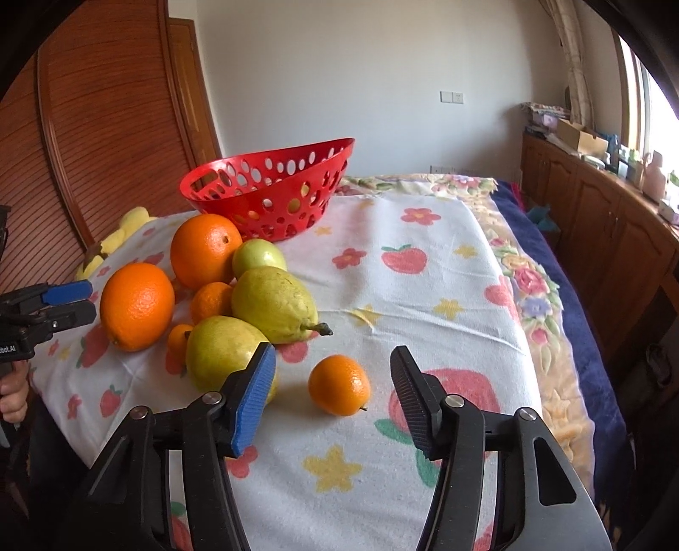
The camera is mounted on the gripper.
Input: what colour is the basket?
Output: bright red
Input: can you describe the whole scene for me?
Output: several round and pear-shaped fruits are grouped on a cloth printed with fruit, flowers and stars, with a holey plastic basket behind them. a gripper's two jaws are open in the foreground, and part of another gripper and someone's hand show at the left edge. the room has wooden doors on the left, a plain wall at the back, and a cluttered wooden cabinet by a window on the right.
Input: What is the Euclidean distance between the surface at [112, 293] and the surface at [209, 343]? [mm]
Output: 127 mm
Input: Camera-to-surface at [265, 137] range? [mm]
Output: 1904 mm
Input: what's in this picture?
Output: a gripper is reaching toward a bunch of fruit and a plastic basket on a surface covered with a patterned cloth.
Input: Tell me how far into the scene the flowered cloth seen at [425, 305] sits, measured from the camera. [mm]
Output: 212 mm
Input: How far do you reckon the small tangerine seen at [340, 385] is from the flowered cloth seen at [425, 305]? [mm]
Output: 113 mm
